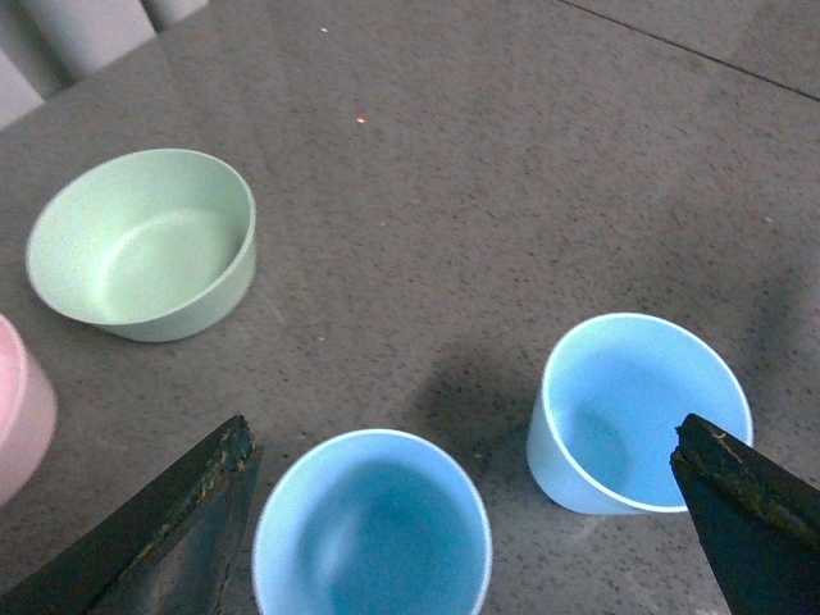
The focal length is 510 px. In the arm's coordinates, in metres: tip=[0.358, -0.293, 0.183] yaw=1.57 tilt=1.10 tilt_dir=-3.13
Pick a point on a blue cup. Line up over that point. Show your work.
Blue cup: at (374, 525)
Where the gripper would land: (429, 546)
Error right in the image ≈ -0.025 m
Error up in the image ≈ 0.009 m
Image right, in the arm's axes = (cos(yaw), sin(yaw)) = (cos(1.57), sin(1.57)) = (0.001, 1.000)
Image up, in the arm's axes = (-sin(yaw), cos(yaw)) = (-1.000, 0.001)
Move = error right · image right + error up · image up = -0.025 · (0.001, 1.000) + 0.009 · (-1.000, 0.001) = (-0.009, -0.025) m
New position = tip + move = (0.358, -0.293) + (-0.009, -0.025) = (0.349, -0.318) m
Distance to move = √((-0.009)² + (-0.025)²) = 0.027 m
Lined up before the move (within 0.02 m)? 0.027 ≥ 0.02, so no
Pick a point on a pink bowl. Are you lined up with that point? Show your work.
Pink bowl: at (27, 393)
Where the gripper would land: (429, 546)
Error right in the image ≈ -0.180 m
Error up in the image ≈ 0.054 m
Image right, in the arm's axes = (cos(yaw), sin(yaw)) = (cos(1.57), sin(1.57)) = (0.001, 1.000)
Image up, in the arm's axes = (-sin(yaw), cos(yaw)) = (-1.000, 0.001)
Move = error right · image right + error up · image up = -0.180 · (0.001, 1.000) + 0.054 · (-1.000, 0.001) = (-0.054, -0.180) m
New position = tip + move = (0.358, -0.293) + (-0.054, -0.180) = (0.304, -0.473) m
Distance to move = √((-0.054)² + (-0.180)²) = 0.188 m
Lined up (within 0.02 m)? 0.188 ≥ 0.02, so no
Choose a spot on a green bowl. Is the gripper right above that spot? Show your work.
Green bowl: at (141, 253)
Where the gripper would land: (429, 546)
Error right in the image ≈ -0.174 m
Error up in the image ≈ 0.161 m
Image right, in the arm's axes = (cos(yaw), sin(yaw)) = (cos(1.57), sin(1.57)) = (0.001, 1.000)
Image up, in the arm's axes = (-sin(yaw), cos(yaw)) = (-1.000, 0.001)
Move = error right · image right + error up · image up = -0.174 · (0.001, 1.000) + 0.161 · (-1.000, 0.001) = (-0.161, -0.174) m
New position = tip + move = (0.358, -0.293) + (-0.161, -0.174) = (0.197, -0.467) m
Distance to move = √((-0.161)² + (-0.174)²) = 0.237 m
Lined up (within 0.02 m)? 0.237 ≥ 0.02, so no
